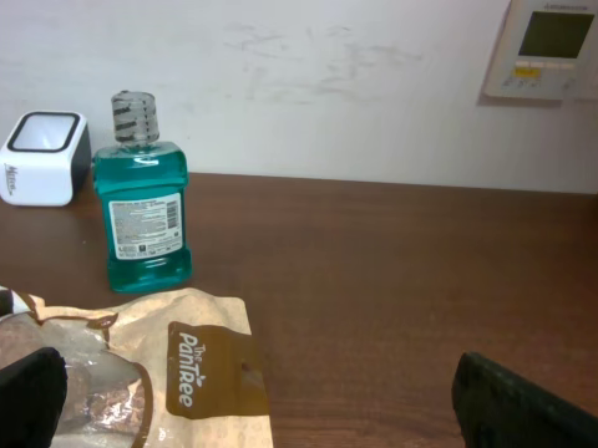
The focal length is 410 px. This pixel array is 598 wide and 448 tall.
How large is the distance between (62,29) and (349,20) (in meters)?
0.381

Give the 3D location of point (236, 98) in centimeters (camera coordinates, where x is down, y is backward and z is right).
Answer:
(-18.0, -57.5, -9.1)

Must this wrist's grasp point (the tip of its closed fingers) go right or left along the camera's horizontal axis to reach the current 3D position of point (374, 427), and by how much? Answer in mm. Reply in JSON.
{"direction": "right", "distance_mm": 60}

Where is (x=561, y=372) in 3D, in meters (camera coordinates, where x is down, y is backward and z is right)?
(0.119, -0.344, 0.208)

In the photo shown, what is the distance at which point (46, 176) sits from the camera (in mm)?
456

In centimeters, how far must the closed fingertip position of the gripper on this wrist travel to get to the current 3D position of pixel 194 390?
17.6

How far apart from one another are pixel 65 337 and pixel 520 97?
2.143 ft

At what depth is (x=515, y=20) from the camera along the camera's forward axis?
56.2 centimetres

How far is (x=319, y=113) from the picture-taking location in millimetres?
600

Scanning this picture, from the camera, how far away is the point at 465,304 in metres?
0.407

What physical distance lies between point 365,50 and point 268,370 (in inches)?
17.69

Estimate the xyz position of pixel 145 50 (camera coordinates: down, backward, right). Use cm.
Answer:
(-23.6, -52.8, -20.9)

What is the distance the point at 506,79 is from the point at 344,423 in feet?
1.767

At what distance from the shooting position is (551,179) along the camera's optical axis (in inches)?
27.45

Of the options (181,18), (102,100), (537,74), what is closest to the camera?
(181,18)

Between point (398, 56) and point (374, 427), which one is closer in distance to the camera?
point (374, 427)

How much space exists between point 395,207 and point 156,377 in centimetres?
41.9

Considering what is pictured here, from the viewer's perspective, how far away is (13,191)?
45.7cm

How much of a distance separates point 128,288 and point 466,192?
0.528 meters

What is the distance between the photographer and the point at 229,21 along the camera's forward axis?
0.525m

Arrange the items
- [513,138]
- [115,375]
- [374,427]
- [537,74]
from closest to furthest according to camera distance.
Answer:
[115,375], [374,427], [537,74], [513,138]

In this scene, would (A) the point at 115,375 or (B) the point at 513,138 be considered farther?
(B) the point at 513,138

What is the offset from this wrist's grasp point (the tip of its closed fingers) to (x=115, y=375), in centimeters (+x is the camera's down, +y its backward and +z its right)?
(6.2, -15.2, -10.7)

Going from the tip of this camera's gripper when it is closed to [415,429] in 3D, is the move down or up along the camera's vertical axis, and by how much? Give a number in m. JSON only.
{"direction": "down", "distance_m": 0.103}

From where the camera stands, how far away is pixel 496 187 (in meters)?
0.693

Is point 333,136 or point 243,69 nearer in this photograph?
point 243,69

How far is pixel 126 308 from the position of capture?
0.984 ft
